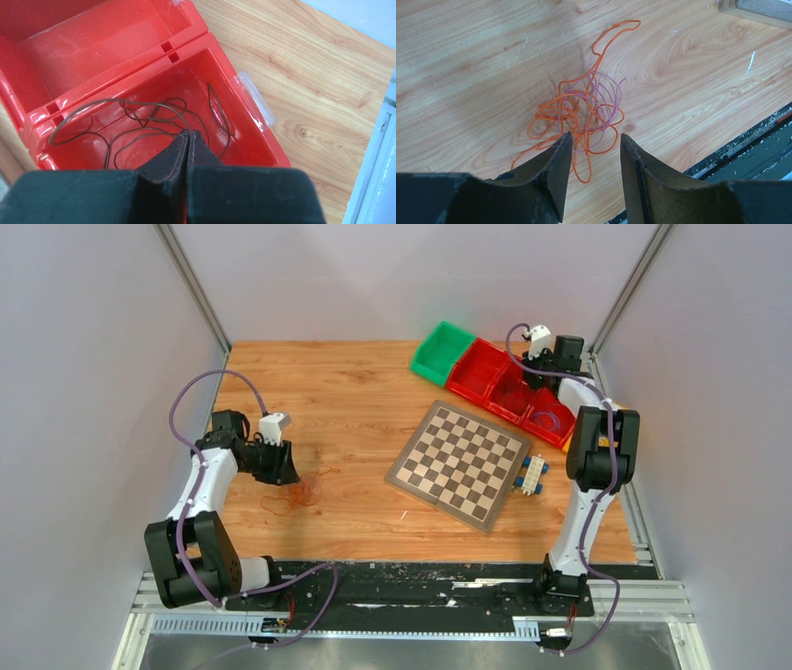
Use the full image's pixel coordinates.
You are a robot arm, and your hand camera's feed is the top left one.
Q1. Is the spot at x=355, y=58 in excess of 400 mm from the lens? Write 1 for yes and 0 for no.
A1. 0

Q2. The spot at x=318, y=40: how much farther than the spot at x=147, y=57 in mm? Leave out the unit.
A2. 104

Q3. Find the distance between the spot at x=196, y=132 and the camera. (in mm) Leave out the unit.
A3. 135

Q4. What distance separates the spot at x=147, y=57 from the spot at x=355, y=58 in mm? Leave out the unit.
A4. 262

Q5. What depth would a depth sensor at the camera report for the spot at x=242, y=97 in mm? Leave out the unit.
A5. 148

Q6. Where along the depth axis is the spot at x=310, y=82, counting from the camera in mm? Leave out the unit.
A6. 241

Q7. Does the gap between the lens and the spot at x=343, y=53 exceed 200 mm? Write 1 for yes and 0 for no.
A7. 1

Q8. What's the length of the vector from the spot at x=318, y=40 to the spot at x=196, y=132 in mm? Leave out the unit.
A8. 215

